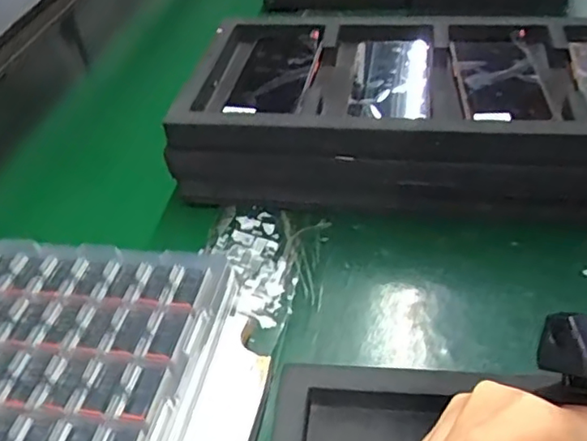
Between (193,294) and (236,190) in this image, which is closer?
(193,294)

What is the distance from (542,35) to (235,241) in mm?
376

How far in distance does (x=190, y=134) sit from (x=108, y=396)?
250 mm

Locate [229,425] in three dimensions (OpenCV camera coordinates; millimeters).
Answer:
(-43, 139, 408)

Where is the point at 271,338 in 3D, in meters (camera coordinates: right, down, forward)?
(-0.018, 0.093, 0.476)

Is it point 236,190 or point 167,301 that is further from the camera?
point 236,190

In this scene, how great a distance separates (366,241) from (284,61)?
0.722ft

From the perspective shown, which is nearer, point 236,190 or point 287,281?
point 287,281

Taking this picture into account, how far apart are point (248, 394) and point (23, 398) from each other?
14.9 cm

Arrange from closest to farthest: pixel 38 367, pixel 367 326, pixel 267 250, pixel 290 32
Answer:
pixel 38 367 < pixel 367 326 < pixel 267 250 < pixel 290 32

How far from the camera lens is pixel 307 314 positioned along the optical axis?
0.495 meters

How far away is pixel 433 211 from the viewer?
0.549m

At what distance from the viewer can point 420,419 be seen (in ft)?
1.310

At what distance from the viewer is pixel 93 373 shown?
412 mm

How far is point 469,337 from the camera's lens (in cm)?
46.1

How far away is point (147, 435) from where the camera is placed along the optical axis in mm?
369

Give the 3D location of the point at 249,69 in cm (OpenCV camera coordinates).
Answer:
(-4.4, -15.2, 61.7)

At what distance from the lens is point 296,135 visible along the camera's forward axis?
0.527 metres

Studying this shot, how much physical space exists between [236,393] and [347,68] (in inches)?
14.61

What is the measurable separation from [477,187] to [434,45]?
186mm

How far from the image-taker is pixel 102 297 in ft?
1.531

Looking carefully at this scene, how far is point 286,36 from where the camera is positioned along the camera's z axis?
676mm

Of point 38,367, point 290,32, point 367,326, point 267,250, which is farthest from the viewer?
point 290,32
